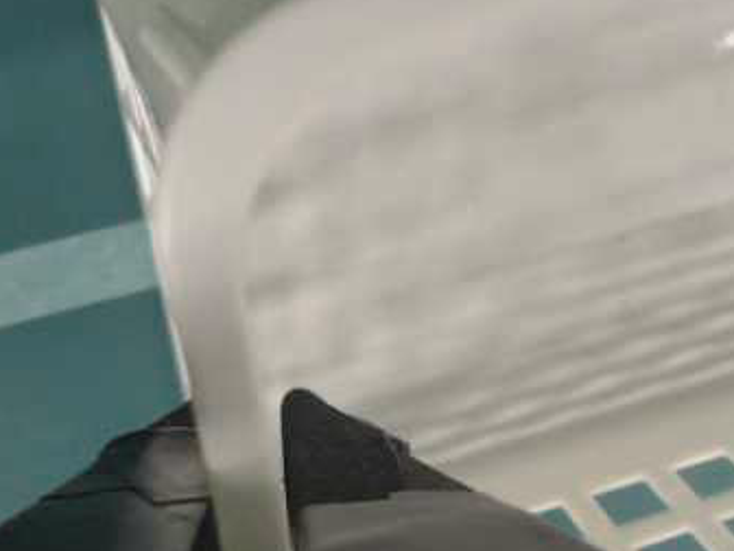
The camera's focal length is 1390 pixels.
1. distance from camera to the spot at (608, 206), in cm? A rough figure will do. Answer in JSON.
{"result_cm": 24}
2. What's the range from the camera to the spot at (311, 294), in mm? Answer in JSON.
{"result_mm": 233}
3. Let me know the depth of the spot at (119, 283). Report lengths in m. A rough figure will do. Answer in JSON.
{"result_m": 0.23}
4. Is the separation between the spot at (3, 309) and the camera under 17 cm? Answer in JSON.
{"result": false}
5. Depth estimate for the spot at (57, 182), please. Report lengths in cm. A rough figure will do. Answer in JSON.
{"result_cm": 22}
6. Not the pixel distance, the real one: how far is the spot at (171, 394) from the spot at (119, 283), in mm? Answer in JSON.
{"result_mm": 24}
